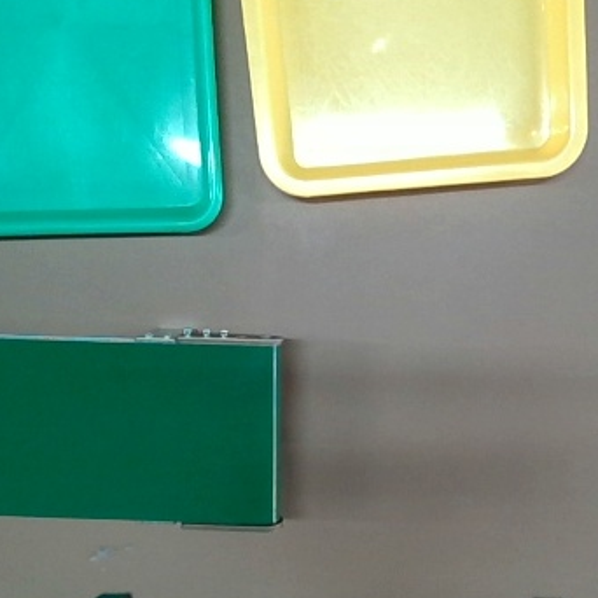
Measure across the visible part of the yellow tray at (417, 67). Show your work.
True span ~ 26.6 cm
Edges: (250, 72), (584, 64)
Span in the image = sqrt((584 - 250)**2 + (72 - 64)**2) = 334 px
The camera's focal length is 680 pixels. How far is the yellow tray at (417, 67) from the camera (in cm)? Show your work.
Depth = focal length * true span / span in the image = 680 * 26.6 / 334 = 54.2 cm
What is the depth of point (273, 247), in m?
0.581
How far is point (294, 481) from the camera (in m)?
0.621
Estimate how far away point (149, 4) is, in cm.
54.5
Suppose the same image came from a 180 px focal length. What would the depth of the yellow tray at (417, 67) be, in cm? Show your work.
Depth = focal length * true span / span in the image = 180 * 26.6 / 334 = 14.3 cm
